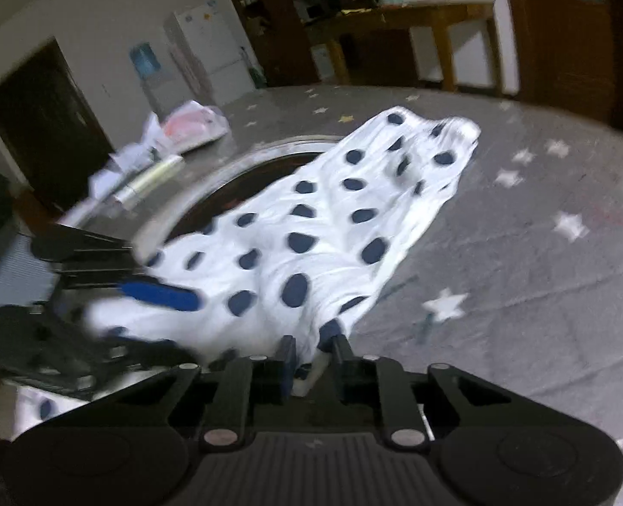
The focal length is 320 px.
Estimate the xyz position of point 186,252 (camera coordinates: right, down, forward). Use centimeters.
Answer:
(-11.4, -0.1, 27.6)

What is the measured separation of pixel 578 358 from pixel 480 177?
17.2 cm

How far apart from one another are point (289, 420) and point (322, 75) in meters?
3.924

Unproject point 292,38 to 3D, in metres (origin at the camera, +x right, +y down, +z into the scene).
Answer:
(-0.217, -2.409, 2.985)

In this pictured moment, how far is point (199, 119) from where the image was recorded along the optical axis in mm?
491

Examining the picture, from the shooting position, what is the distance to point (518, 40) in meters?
1.276

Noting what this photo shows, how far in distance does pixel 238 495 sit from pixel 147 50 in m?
3.921

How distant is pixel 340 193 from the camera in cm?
27.3

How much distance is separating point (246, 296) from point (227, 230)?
93 mm

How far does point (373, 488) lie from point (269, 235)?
0.220 metres

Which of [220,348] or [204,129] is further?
[204,129]

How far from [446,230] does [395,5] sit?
162.9cm

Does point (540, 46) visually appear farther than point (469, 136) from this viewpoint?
Yes

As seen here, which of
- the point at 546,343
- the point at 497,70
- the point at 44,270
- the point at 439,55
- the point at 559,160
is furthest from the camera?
the point at 497,70

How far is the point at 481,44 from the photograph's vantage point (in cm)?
149.3

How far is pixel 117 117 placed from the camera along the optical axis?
9.365 ft

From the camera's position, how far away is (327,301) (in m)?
0.170

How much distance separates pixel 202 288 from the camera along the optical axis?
23.0 cm

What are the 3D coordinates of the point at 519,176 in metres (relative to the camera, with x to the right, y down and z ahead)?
(0.177, -0.067, 0.224)

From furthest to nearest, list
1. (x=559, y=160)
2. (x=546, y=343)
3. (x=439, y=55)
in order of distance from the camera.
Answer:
1. (x=439, y=55)
2. (x=559, y=160)
3. (x=546, y=343)

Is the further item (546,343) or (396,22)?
(396,22)

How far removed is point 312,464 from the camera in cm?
4.7

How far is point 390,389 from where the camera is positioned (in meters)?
0.075
